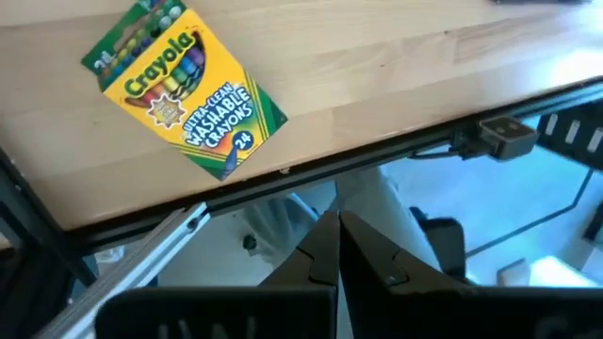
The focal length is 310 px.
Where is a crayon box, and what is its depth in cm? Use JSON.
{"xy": [184, 89], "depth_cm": 19.6}
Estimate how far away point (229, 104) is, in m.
0.21
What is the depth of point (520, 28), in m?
0.32
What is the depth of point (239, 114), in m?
0.22
